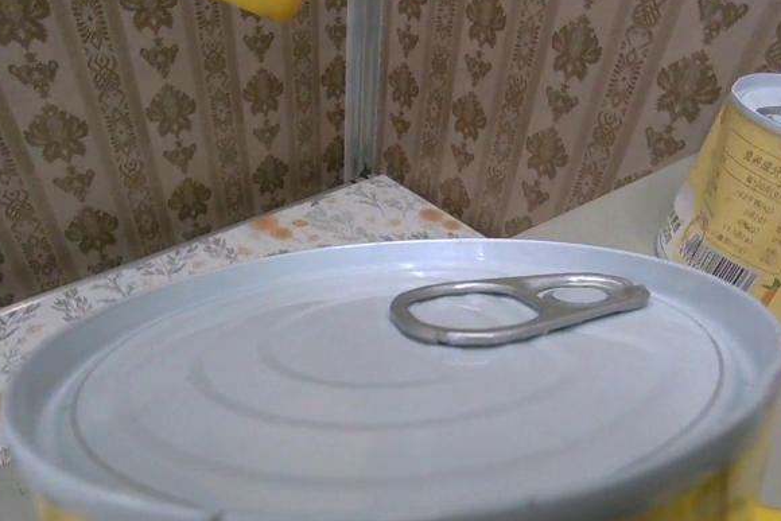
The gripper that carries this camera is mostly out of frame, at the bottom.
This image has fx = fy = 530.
Aligning the claw with the tin @ (754, 216) in the gripper frame takes 4 inches to the right and 1 inch up.
The gripper's remaining advance to be level with the tin @ (754, 216) is 4 inches.
